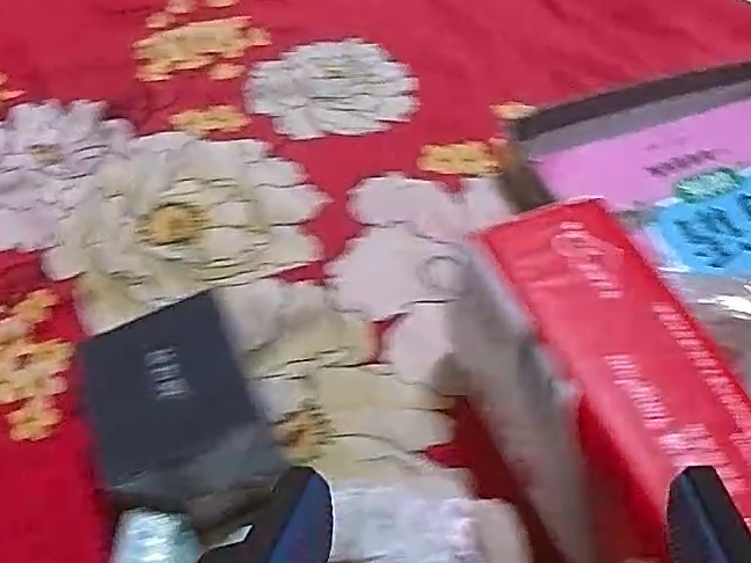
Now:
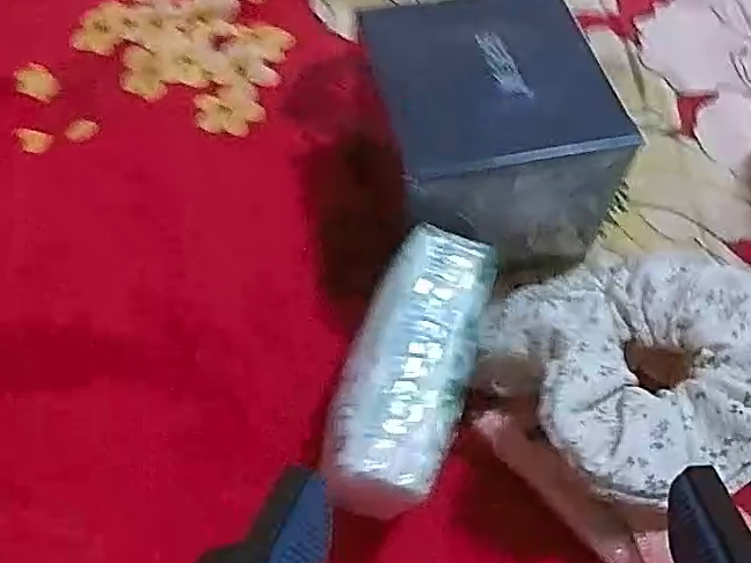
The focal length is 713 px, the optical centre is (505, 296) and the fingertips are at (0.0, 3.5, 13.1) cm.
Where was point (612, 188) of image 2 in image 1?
[308, 433]
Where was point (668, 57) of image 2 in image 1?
[359, 292]
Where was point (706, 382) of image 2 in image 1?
out of view
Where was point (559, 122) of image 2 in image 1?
[206, 417]
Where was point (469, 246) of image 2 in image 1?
[166, 519]
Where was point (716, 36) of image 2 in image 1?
[409, 253]
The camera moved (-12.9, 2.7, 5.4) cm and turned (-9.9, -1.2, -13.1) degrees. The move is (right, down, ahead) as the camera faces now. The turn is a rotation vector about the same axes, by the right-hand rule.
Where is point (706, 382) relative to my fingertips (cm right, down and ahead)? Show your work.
Same point in image 1: out of view, so can't triangulate
Estimated depth ≈ 20.7 cm
Right of the camera ≈ 6.0 cm
Down from the camera ≈ 2.6 cm
From the fingertips = (right, down, depth) - fingertips = (6.0, 2.6, 20.7) - (0.0, 3.5, 13.1) = (6.0, -0.9, 7.6) cm
Between the fingers? no
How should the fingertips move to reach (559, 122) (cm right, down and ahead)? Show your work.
Same point in image 1: (206, 417)
Lens distortion: too large to triangulate
Estimated depth ≈ 20.7 cm
Right of the camera ≈ 1.6 cm
Down from the camera ≈ -5.2 cm
From the fingertips = (right, down, depth) - fingertips = (1.6, -5.2, 20.7) - (0.0, 3.5, 13.1) = (1.6, -8.7, 7.6) cm
Between the fingers? no
